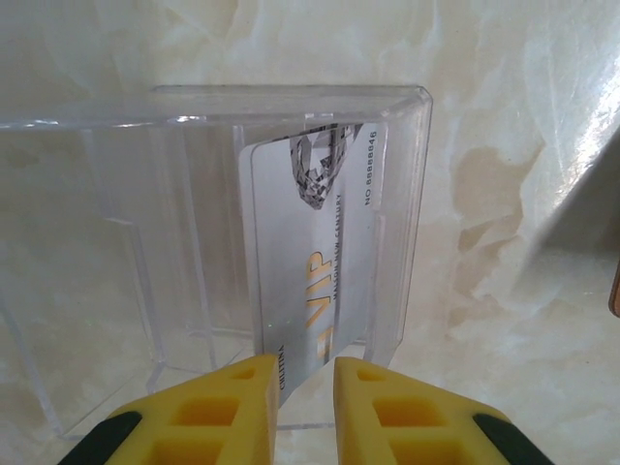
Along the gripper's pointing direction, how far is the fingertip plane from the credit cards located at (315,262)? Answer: 0.033 metres.
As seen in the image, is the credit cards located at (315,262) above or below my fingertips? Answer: Above.
